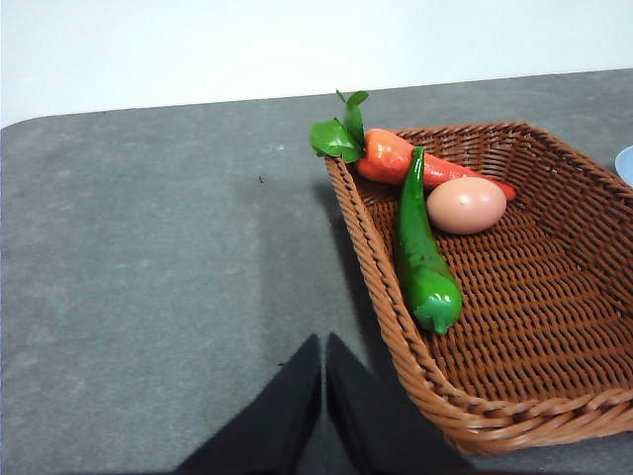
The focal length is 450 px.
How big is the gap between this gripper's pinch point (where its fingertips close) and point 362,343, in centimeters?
16.7

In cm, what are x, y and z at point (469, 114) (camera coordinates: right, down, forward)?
(20.6, -17.5, 63.8)

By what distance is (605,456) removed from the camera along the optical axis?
0.22m

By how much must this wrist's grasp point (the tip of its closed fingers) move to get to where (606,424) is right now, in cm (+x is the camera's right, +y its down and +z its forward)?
(10.3, 3.9, 4.2)

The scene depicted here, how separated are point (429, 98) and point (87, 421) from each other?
24.97 inches

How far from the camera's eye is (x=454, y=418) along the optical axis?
167 millimetres

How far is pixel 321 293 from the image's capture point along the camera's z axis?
1.066 ft

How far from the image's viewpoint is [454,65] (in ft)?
2.51

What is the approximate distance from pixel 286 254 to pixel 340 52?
0.47 meters

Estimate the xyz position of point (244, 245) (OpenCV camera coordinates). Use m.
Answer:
(-0.067, 0.007, 0.380)

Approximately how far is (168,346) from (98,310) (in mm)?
70

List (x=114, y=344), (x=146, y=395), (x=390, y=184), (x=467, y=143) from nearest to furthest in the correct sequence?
(x=146, y=395) < (x=114, y=344) < (x=390, y=184) < (x=467, y=143)

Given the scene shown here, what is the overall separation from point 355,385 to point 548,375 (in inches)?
7.81

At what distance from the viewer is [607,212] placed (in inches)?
12.27

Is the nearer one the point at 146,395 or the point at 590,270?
the point at 146,395

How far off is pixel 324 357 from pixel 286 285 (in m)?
0.07

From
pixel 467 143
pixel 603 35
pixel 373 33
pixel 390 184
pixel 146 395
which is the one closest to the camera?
pixel 146 395

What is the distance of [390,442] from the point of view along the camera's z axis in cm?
7.2

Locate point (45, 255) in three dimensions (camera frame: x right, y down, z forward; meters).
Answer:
(-0.232, 0.015, 0.376)

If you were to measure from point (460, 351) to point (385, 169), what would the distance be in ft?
0.54

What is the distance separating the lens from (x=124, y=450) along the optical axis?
0.23 m

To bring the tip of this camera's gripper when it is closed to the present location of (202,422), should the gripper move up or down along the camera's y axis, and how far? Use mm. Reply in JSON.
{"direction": "down", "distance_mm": 69}

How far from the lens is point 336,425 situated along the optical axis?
10.6cm

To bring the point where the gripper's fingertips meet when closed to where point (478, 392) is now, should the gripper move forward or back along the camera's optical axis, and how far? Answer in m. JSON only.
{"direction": "forward", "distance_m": 0.115}

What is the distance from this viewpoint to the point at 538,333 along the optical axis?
27.1 centimetres

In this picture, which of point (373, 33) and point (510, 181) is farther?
point (373, 33)

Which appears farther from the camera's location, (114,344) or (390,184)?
(390,184)
